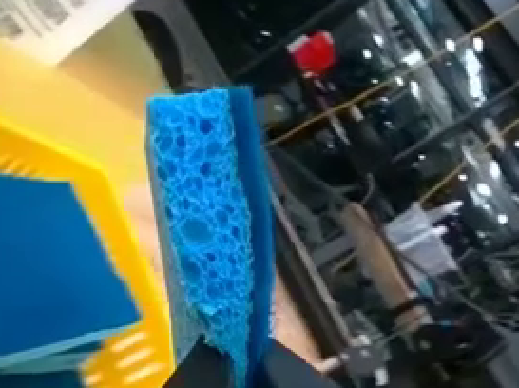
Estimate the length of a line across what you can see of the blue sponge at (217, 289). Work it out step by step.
True span: about 1.7 cm
Edges: (169, 297), (273, 282)
Span in pixels = sqrt((273 - 169)^2 + (297 - 282)^2) = 105 px
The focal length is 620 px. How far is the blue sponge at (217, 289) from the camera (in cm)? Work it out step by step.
Distance = focal length * true span / span in pixels = 620 * 1.7 / 105 = 10.0 cm
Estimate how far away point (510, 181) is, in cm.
418.9
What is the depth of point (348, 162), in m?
4.496
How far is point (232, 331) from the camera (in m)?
0.093
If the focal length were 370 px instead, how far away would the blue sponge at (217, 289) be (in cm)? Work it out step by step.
Distance = focal length * true span / span in pixels = 370 * 1.7 / 105 = 6.0 cm
